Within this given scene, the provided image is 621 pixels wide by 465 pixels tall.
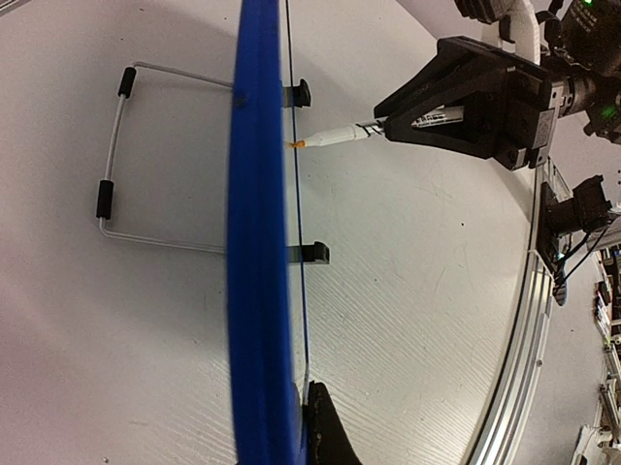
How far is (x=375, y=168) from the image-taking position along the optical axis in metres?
0.338

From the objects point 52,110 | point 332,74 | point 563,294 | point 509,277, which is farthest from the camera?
point 563,294

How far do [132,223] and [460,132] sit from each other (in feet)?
0.755

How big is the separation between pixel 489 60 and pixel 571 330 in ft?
2.017

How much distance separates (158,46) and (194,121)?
93mm

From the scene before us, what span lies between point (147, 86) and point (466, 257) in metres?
0.390

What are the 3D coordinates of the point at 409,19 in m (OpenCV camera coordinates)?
(0.204, -0.392, 0.519)

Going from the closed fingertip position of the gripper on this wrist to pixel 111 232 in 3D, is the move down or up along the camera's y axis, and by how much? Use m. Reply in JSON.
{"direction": "up", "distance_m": 0.047}

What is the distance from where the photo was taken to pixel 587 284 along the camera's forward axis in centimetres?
58.8

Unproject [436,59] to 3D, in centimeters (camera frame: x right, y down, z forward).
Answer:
(8.7, -10.9, 18.4)

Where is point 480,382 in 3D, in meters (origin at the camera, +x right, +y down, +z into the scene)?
(0.214, 0.187, 0.326)

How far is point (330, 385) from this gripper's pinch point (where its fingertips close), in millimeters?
170

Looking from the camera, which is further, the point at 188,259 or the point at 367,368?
the point at 367,368

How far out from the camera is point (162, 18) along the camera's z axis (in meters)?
0.270

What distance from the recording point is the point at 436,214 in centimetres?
36.4

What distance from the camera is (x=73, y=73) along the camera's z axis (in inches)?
8.42

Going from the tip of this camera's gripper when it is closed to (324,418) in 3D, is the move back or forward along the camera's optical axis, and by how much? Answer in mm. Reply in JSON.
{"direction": "back", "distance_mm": 23}

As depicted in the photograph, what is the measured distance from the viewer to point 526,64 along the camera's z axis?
0.502ft

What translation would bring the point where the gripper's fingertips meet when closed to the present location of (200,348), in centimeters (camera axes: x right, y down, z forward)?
(-7.0, 3.2, 11.5)

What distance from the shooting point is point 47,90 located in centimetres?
20.0

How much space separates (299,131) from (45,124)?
0.226 m

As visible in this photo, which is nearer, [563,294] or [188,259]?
[188,259]

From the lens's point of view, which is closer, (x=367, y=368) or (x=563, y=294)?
(x=367, y=368)

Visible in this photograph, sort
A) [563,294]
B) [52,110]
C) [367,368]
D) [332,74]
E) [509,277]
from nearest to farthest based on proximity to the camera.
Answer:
[52,110]
[367,368]
[332,74]
[509,277]
[563,294]

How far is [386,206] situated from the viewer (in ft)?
1.079

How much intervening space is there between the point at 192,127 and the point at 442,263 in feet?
0.956

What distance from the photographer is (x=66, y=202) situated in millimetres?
191
